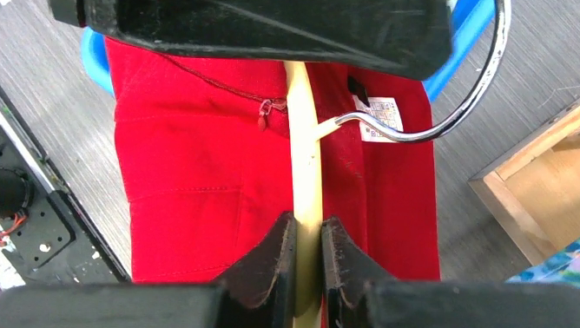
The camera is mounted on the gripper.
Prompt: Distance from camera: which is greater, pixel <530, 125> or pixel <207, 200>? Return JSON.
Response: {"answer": "pixel <530, 125>"}

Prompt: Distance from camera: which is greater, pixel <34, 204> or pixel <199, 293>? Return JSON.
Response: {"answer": "pixel <34, 204>"}

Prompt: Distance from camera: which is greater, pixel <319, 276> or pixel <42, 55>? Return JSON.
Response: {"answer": "pixel <42, 55>"}

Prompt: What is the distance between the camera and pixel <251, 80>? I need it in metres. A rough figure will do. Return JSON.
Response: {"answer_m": 0.17}

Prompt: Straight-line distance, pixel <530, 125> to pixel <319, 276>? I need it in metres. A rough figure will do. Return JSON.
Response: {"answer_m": 0.41}

